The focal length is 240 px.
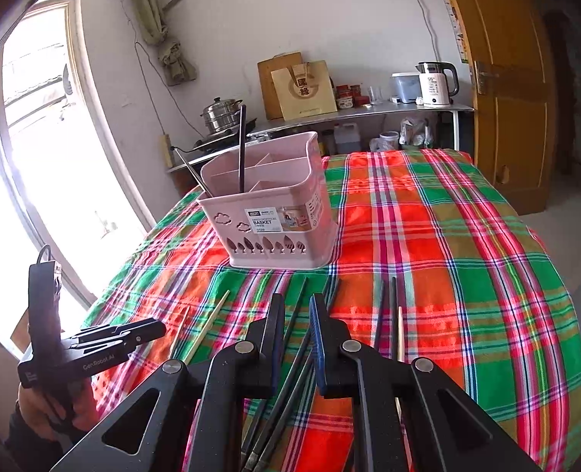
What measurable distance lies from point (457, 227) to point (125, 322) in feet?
1.65

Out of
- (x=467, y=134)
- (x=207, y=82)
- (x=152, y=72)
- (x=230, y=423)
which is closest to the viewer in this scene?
(x=230, y=423)

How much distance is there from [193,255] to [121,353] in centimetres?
24.1

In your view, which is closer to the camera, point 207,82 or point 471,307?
point 471,307

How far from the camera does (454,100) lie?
0.94 meters

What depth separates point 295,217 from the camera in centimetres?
24.3

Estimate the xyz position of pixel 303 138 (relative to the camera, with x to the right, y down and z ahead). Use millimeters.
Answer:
(16, -122, 277)

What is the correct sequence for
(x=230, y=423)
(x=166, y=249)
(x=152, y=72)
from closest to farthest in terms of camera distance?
(x=230, y=423), (x=166, y=249), (x=152, y=72)

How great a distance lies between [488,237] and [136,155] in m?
1.59

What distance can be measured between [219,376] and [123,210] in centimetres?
164.5

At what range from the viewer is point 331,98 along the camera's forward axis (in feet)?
3.72

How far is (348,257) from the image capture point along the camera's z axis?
0.897 ft

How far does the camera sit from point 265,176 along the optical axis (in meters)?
0.28

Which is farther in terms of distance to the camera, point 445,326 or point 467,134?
point 467,134

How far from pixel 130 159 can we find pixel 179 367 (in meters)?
1.49

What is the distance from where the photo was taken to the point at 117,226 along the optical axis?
9.474 feet

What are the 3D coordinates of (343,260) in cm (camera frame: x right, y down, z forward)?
(6.2, 2.8, 27.2)

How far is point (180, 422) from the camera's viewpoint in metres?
0.05

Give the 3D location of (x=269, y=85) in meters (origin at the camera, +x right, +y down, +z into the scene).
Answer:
(-0.144, -1.001, 1.339)

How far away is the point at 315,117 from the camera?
1.15m

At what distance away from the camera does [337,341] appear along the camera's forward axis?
0.270 feet

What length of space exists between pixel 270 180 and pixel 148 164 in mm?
1356

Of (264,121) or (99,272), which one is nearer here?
(264,121)
